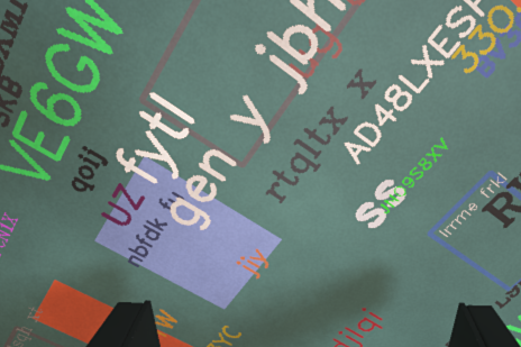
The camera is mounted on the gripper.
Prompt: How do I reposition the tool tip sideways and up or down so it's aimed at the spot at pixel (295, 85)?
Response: Left by 2 millimetres, up by 52 millimetres

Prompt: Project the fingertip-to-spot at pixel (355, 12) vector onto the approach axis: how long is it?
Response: 28 millimetres

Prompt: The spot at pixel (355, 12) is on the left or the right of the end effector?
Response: Right

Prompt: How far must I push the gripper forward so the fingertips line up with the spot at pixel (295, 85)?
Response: 28 millimetres

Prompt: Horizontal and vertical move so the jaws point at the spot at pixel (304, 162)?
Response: Right by 0 millimetres, up by 32 millimetres

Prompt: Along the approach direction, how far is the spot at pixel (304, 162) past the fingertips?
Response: 27 millimetres

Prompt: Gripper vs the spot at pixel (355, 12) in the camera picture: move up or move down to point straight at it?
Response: Up

